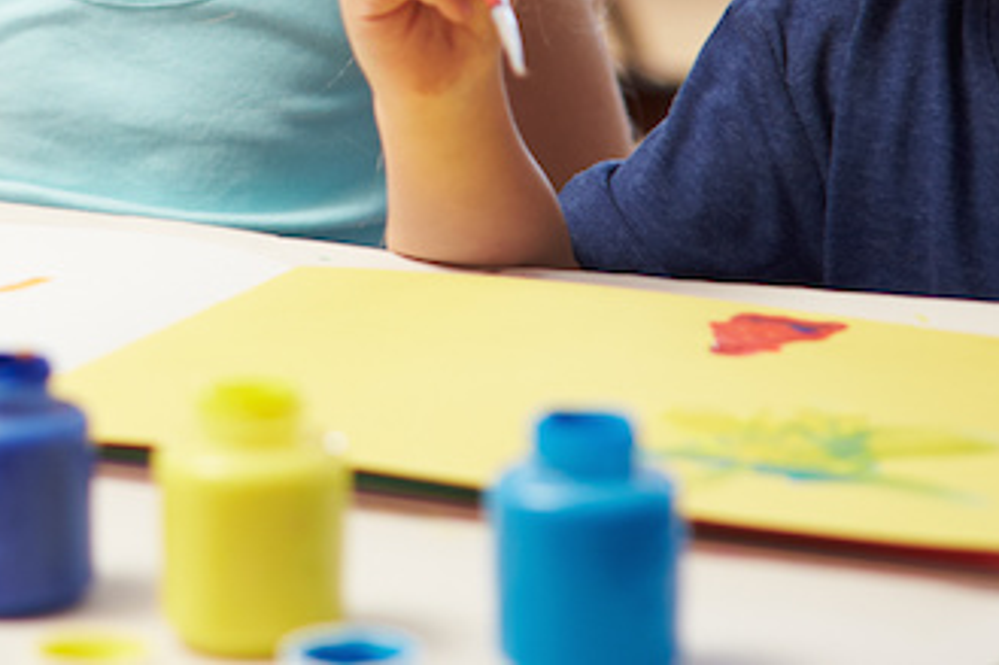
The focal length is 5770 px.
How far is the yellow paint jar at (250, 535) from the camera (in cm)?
142.0
